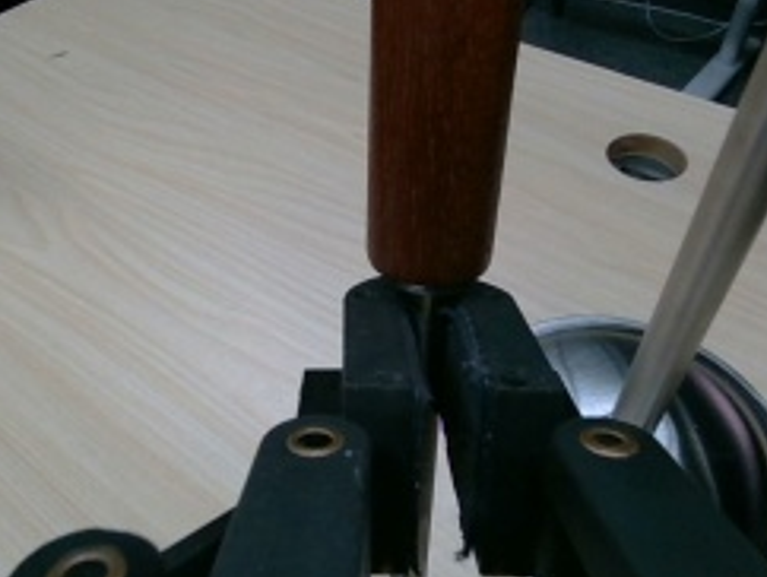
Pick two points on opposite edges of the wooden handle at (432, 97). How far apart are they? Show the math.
True span ≈ 1.7 cm
Edges: (372, 96), (508, 100)
Span in the image = sqrt((508 - 372)^2 + (100 - 96)^2) = 136 px
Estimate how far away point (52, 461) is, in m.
0.31
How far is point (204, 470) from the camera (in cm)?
30.4
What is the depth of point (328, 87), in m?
0.51
